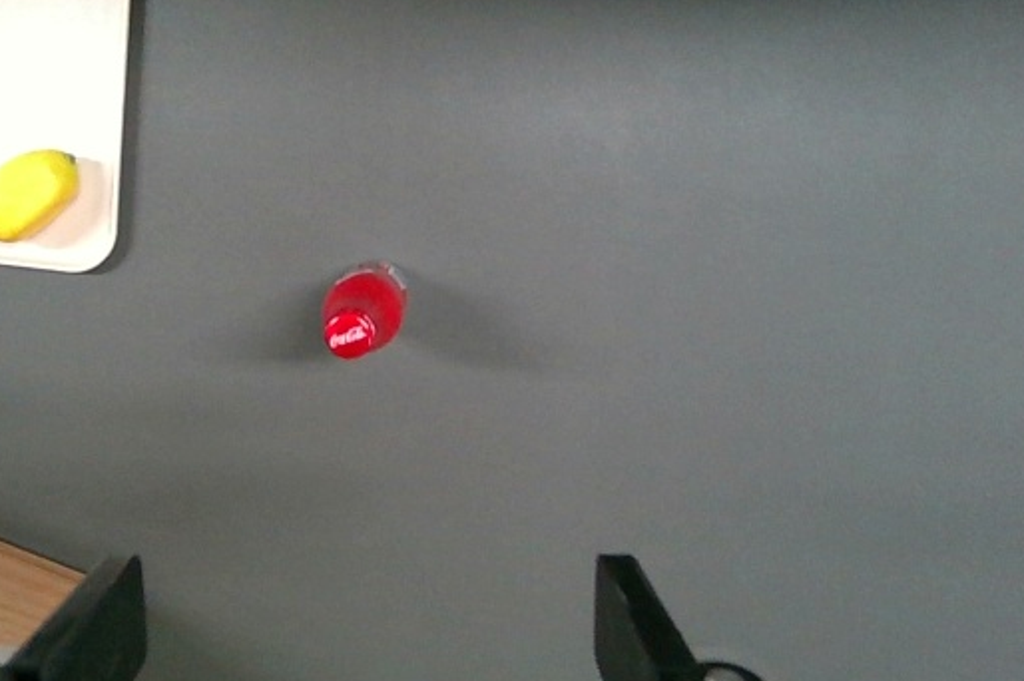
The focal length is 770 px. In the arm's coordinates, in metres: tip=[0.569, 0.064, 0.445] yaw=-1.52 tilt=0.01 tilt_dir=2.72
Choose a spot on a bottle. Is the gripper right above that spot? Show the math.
Bottle: pixel (363, 313)
Going straight down, the gripper lands at: (398, 320)
Gap right in the image ≈ -0.017 m
Gap up in the image ≈ 0.013 m
Image right, in the arm's axes = (cos(yaw), sin(yaw)) = (cos(-1.52), sin(-1.52)) = (0.051, -0.999)
Image up, in the arm's axes = (-sin(yaw), cos(yaw)) = (0.999, 0.051)
Move = gap right · image right + gap up · image up = -0.017 · (0.051, -0.999) + 0.013 · (0.999, 0.051) = (0.012, 0.018) m
Goal = tip + move = (0.569, 0.064) + (0.012, 0.018) = (0.581, 0.082) m
Distance to move = √(0.012² + 0.018²) = 0.022 m
Lined up (within 0.02 m)? 0.022 ≥ 0.02, so no
